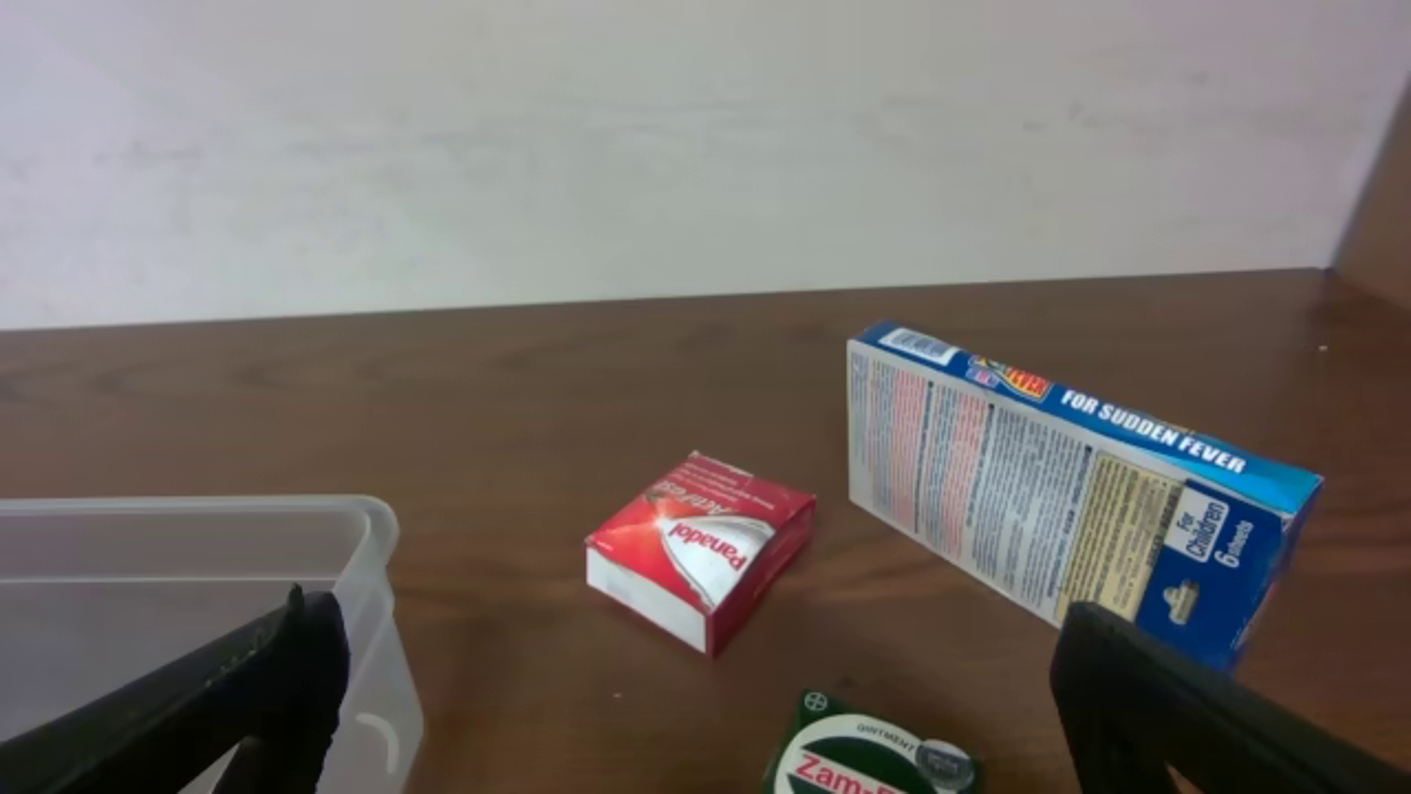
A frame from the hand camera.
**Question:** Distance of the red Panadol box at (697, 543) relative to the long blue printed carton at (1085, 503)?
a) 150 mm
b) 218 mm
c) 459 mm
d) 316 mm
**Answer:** a

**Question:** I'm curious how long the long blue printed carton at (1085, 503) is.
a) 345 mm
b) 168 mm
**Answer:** b

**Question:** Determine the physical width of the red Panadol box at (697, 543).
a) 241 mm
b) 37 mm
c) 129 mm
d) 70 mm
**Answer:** d

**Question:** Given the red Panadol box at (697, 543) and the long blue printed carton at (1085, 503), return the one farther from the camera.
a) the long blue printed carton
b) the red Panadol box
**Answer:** b

